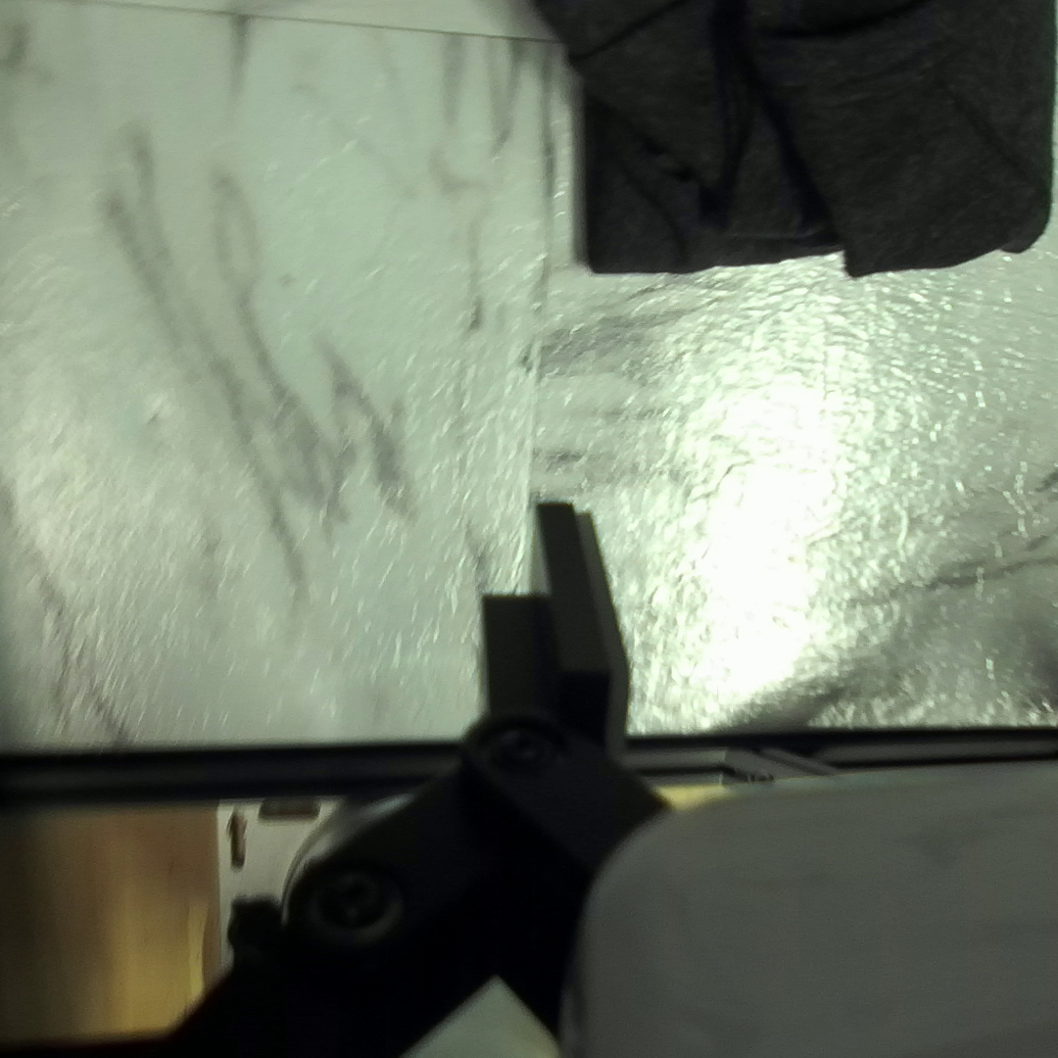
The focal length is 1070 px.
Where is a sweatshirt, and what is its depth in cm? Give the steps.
Position in the image: (910, 146)
Edges: (583, 138), (1051, 138)
Span in pixels = 1051 - 583 = 468 px
Physical span ~ 17.9 cm
Distance from the camera = focal length * physical span / span in pixels = 1070 * 17.9 / 468 = 40.9 cm
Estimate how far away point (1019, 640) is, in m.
0.54
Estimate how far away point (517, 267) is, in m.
0.46
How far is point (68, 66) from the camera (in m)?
0.41
